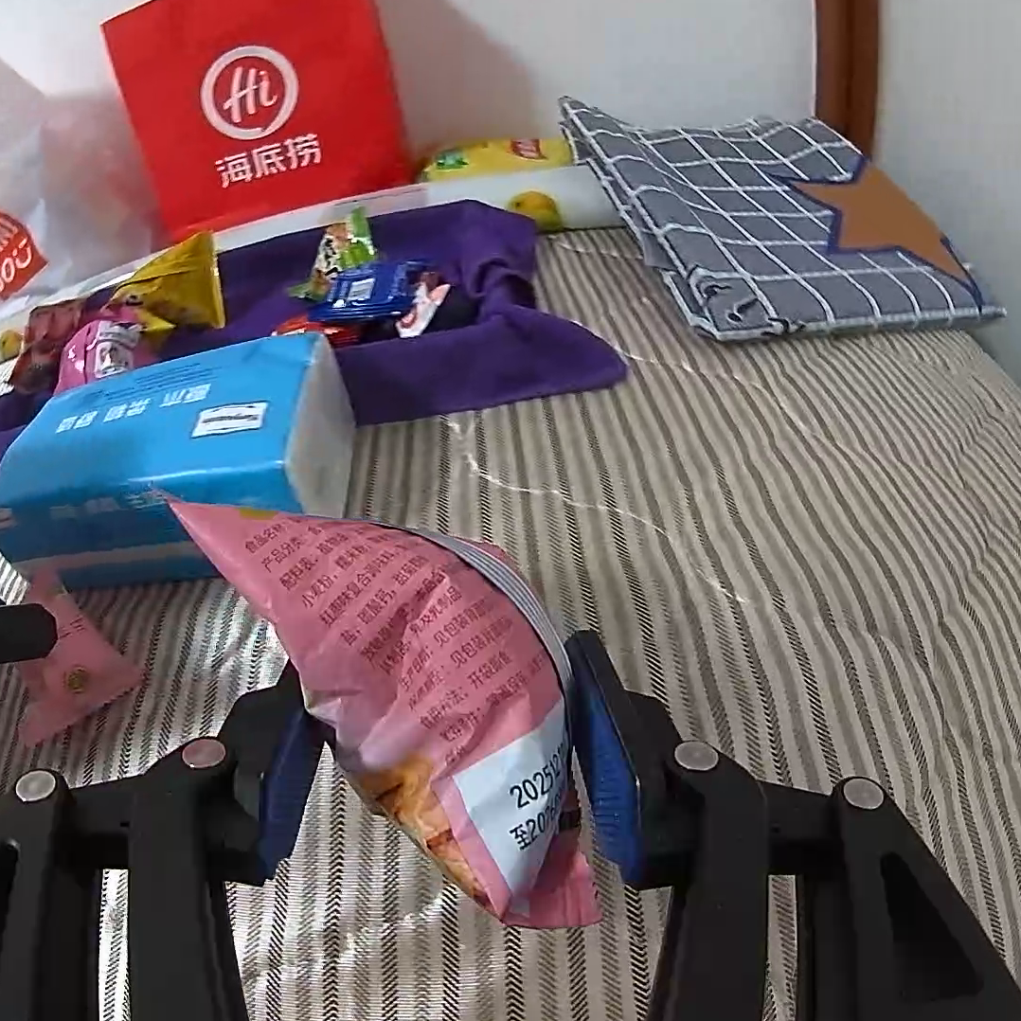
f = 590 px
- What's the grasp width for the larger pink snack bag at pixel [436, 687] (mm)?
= 36
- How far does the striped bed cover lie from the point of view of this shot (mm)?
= 178
